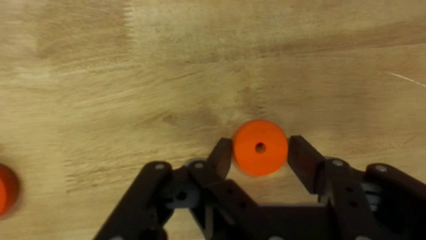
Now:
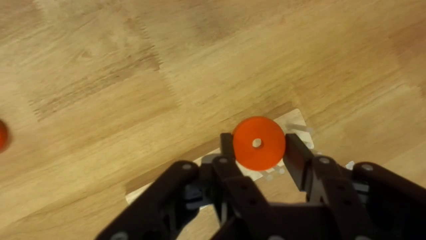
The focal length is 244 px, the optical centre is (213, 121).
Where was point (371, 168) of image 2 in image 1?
on the gripper
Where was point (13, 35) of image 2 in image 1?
[80, 62]
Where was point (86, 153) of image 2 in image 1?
out of view
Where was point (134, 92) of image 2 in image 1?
hidden
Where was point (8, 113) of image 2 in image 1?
[30, 169]
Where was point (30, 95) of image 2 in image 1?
[70, 153]
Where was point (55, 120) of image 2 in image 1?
[90, 198]
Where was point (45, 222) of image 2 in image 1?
out of view
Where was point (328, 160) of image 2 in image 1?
on the gripper
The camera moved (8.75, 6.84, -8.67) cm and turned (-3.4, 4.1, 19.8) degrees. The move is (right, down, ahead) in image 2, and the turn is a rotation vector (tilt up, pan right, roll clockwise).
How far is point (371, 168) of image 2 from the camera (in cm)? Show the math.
Match in image 1: it moves with the camera, so can't triangulate
Depth by eye ≈ 11.7 cm
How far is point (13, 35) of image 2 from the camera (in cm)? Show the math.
Match in image 1: (80, 62)
Lens distortion: small
Corrected for the turn = (80, 62) rotated by (3.4, -4.1, -19.8) degrees = (39, 98)
Parallax in y = 98 − 35 = 63 px
Pixels from centre = 98 − 121 = -23 px
Depth = (focal length × move down − pixels from centre × move ahead) ÷ parallax = (244 × 6.84 − (-23) × (-8.67)) ÷ 63 = (1668.96 − 199.41) ÷ 63 = 1469.55 ÷ 63 = 23.3 cm
